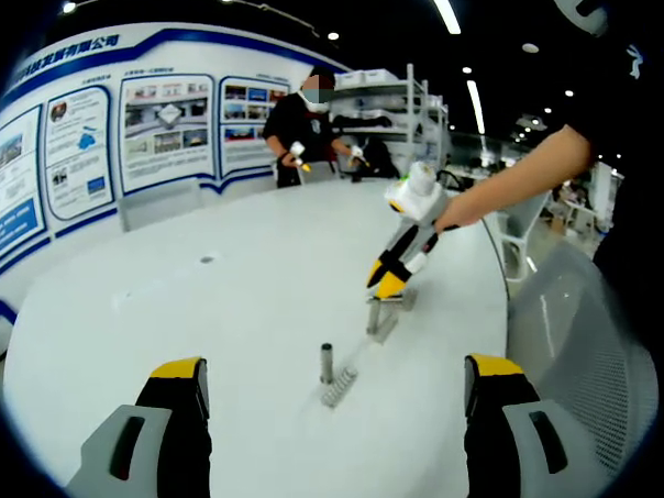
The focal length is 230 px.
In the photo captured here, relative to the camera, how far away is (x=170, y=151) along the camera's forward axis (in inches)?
62.02

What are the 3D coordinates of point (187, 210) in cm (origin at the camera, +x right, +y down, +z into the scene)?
(-67.0, -18.0, 92.4)

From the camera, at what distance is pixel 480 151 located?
173.63 inches

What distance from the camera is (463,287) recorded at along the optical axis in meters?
0.397

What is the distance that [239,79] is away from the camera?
182.4cm

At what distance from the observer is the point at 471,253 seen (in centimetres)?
54.0

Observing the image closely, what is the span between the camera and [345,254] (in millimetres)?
529

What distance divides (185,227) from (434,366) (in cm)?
85.0

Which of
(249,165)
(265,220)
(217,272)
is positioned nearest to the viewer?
(217,272)

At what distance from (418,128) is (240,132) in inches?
82.82

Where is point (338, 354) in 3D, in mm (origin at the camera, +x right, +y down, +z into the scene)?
(7, 131, 269)

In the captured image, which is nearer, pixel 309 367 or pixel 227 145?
pixel 309 367

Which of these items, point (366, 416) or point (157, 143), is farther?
point (157, 143)

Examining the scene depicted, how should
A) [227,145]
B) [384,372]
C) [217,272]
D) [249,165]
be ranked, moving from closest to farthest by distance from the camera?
[384,372] → [217,272] → [227,145] → [249,165]

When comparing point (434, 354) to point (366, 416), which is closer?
point (366, 416)

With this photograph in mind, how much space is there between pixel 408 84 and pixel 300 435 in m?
2.541

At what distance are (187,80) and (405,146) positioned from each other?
2393 mm

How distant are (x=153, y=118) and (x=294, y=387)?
2244 millimetres

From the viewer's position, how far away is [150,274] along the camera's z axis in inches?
16.42

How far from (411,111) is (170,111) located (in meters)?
2.264

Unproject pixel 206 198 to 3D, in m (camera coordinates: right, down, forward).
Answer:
(-1.244, -0.502, 2.032)

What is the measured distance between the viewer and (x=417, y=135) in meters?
2.478

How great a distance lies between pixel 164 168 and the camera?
1581mm
